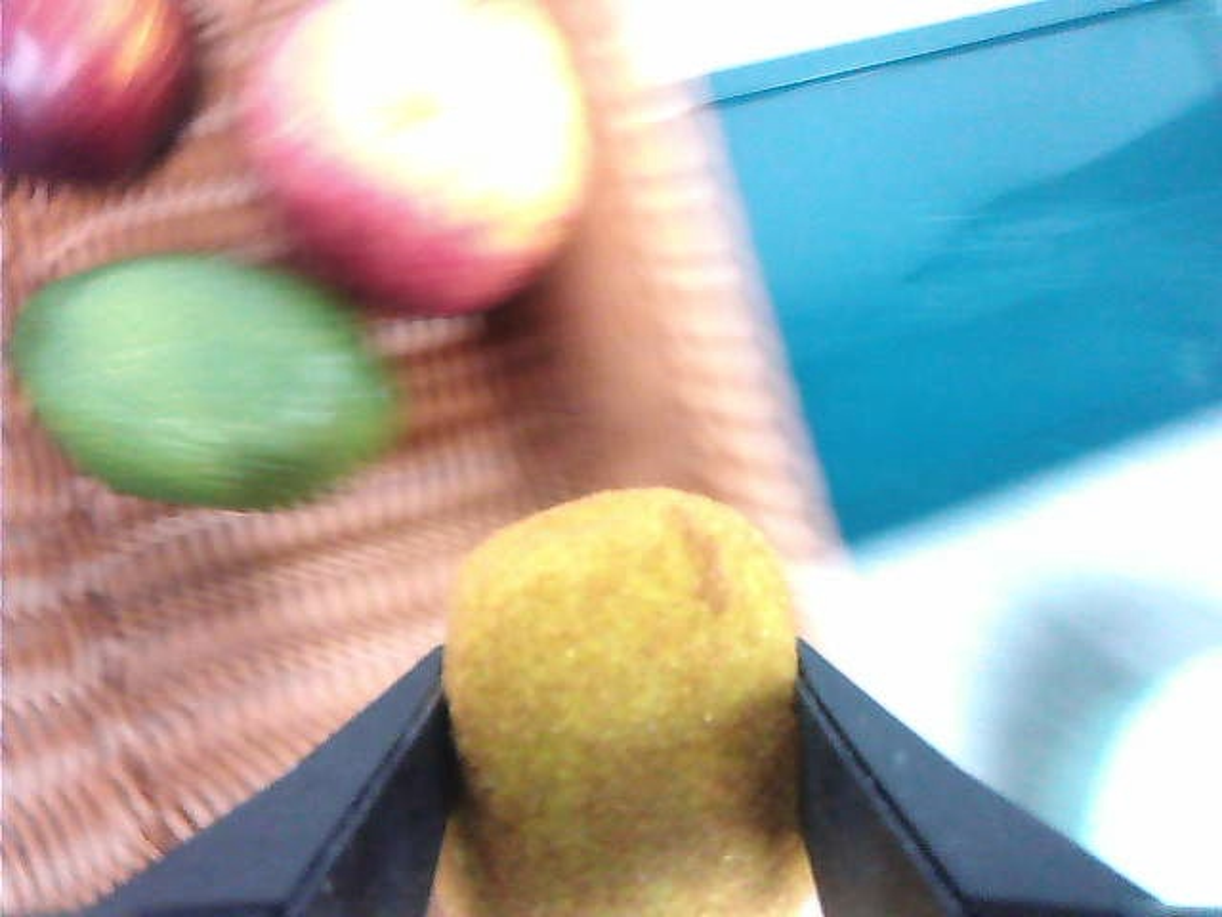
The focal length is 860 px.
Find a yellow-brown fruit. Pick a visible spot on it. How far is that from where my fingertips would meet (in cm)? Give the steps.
Where the fingertips would meet: pixel (632, 668), depth ~ 12.3 cm
Yellow-brown fruit: pixel (621, 690), depth ~ 9.7 cm
Ahead = object depth - fingertip depth = 9.7 - 12.3 = -2.6 cm
Right of the fingertips ~ -0.1 cm
Down from the fingertips ~ -0.4 cm
Distance = sqrt(ahead**2 + right**2 + down**2) = sqrt((-2.6)**2 + (-0.1)**2 + (-0.4)**2) = 2.6 cm
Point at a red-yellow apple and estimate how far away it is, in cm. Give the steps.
Location: (422, 134)
Opposite edges: (252, 157), (589, 157)
Size in the image = 589 - 252 = 337 px
Real size ~ 7.3 cm
Distance = focal length * real size / size in the image = 860 * 7.3 / 337 = 18.6 cm
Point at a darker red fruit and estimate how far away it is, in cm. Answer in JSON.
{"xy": [86, 79], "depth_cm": 18.8}
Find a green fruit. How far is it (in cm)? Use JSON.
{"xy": [201, 383], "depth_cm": 18.5}
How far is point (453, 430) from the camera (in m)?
0.236
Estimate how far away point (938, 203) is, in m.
0.284
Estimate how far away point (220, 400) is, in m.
0.185
